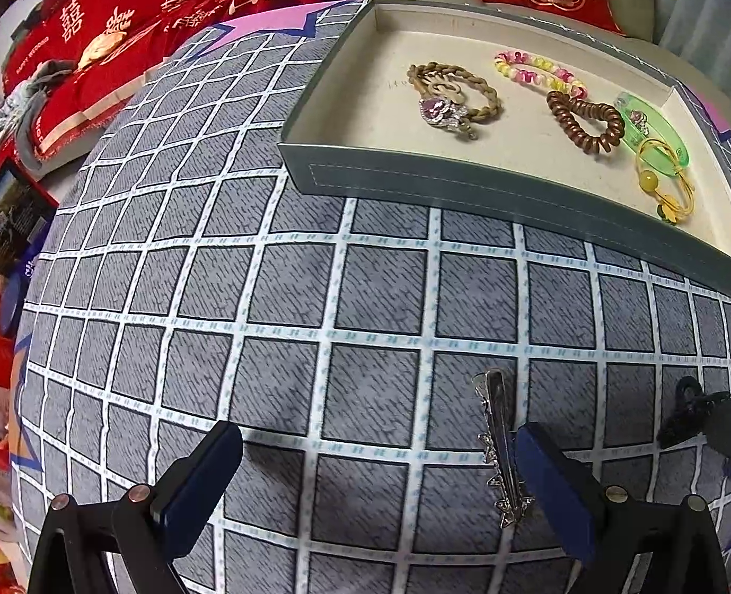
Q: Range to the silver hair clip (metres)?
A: ~0.106 m.
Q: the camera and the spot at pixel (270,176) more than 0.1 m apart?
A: Yes.
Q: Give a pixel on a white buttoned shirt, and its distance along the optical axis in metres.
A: No white buttoned shirt in this image.
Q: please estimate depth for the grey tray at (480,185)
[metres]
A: ~0.122 m.
